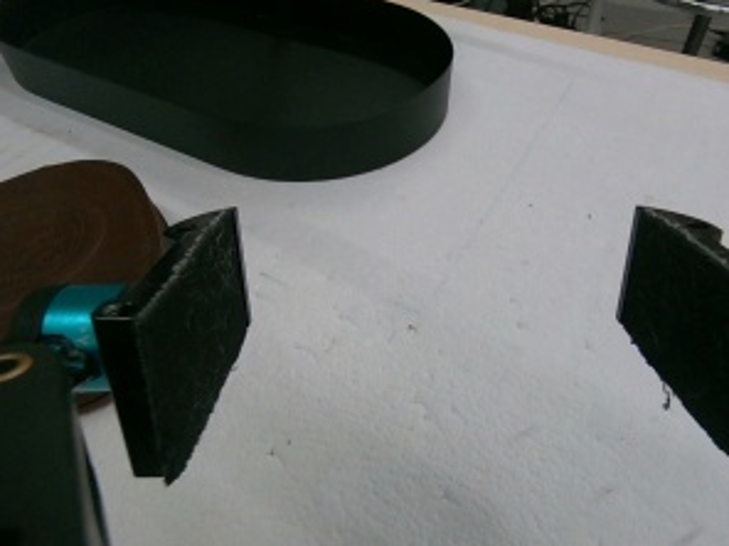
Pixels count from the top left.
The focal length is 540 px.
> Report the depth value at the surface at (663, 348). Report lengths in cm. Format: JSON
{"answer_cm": 9.3}
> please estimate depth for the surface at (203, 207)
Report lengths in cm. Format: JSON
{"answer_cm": 24.3}
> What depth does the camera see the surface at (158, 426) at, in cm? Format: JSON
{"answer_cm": 7.5}
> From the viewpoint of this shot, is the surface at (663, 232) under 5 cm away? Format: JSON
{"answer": false}
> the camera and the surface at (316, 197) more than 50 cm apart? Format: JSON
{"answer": false}
